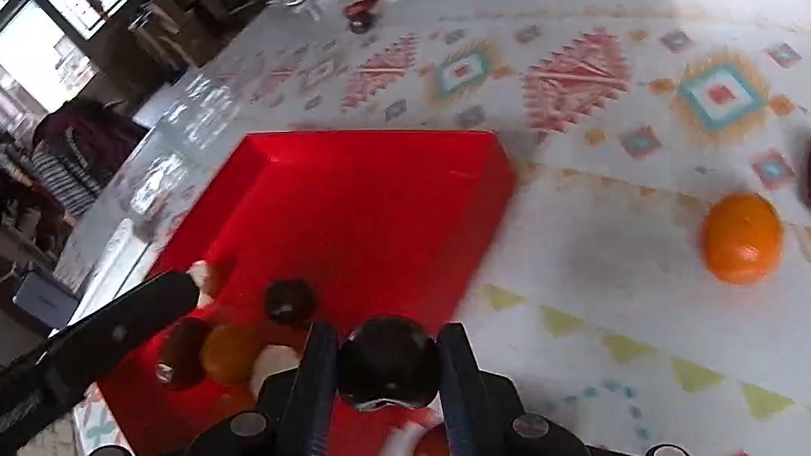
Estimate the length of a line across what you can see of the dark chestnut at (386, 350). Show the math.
True size ≈ 2.2 cm
Edges: (385, 315), (390, 404)
Size in pixels = √((390 − 385)² + (404 − 315)²) = 89 px
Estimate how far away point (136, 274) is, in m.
0.410
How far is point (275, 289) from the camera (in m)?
0.242
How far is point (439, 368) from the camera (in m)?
0.106
